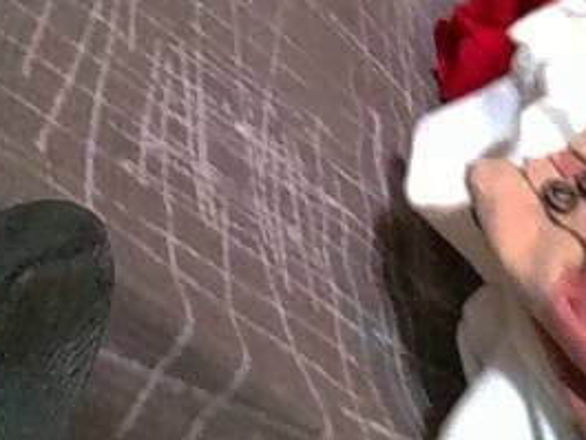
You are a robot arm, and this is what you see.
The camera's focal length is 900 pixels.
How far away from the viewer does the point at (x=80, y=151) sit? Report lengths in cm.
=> About 20.6 cm
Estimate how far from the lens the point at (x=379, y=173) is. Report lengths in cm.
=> About 34.8 cm
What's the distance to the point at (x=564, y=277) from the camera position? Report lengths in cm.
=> About 22.4 cm
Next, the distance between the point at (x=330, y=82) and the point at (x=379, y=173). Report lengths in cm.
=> About 4.0 cm
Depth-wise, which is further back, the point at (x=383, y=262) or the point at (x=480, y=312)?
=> The point at (x=383, y=262)
